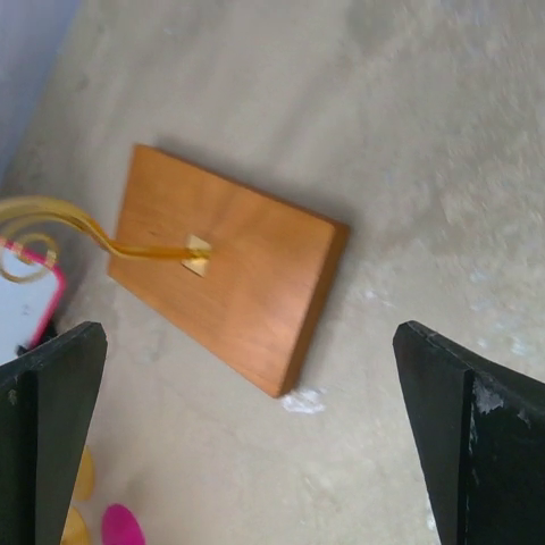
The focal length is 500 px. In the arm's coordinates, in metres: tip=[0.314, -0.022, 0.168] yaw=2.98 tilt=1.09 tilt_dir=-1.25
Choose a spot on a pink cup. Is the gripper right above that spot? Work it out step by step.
Pink cup: at (119, 522)
Spot straight below the gripper: (446, 309)
Gap right in the picture ≈ -0.319 m
Gap up in the picture ≈ -0.219 m
Picture right, in the arm's axes = (cos(yaw), sin(yaw)) = (cos(2.98), sin(2.98)) = (-0.987, 0.161)
Picture up, in the arm's axes = (-sin(yaw), cos(yaw)) = (-0.161, -0.987)
Move = gap right · picture right + gap up · picture up = -0.319 · (-0.987, 0.161) + (-0.219) · (-0.161, -0.987) = (0.350, 0.165) m
Goal = tip + move = (0.314, -0.022) + (0.350, 0.165) = (0.664, 0.143) m
Distance to move = √(0.350² + 0.165²) = 0.387 m
Lined up (within 0.02 m)? 0.387 ≥ 0.02, so no
